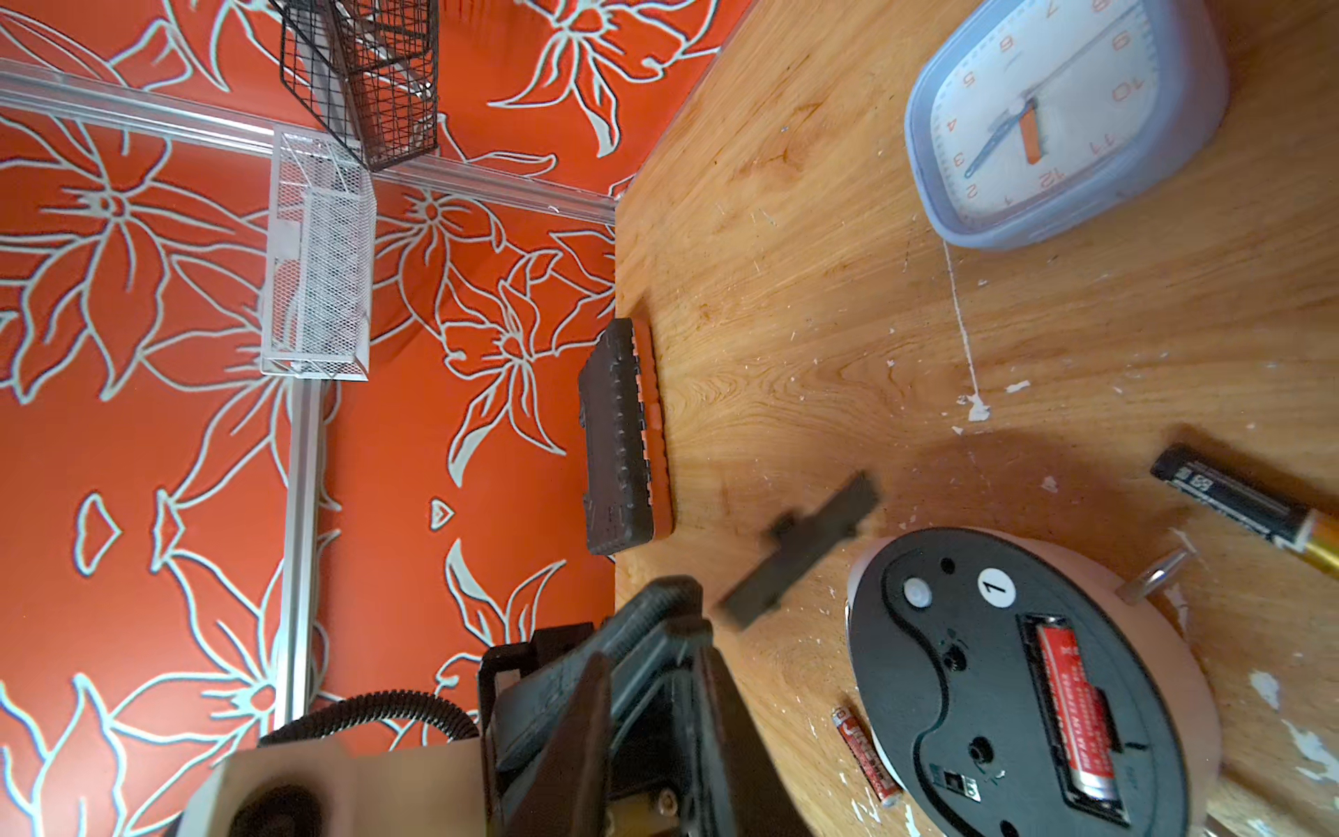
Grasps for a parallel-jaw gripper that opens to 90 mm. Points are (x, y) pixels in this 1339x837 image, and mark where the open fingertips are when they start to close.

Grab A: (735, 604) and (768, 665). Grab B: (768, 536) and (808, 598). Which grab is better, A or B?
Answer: B

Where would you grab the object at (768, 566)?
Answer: [[789, 531], [817, 574]]

